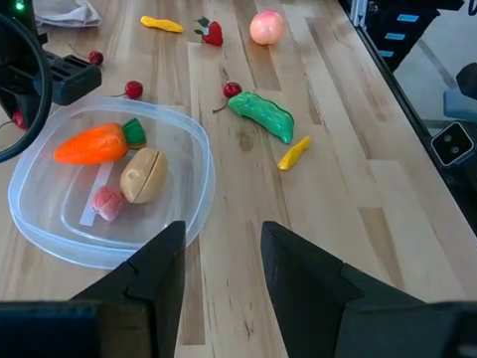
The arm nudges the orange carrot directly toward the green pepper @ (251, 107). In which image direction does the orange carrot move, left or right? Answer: Right
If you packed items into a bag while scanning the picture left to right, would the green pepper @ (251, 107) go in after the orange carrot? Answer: Yes
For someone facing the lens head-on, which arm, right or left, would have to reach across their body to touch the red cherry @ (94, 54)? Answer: Left
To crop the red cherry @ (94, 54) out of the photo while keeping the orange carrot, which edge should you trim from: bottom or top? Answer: Top
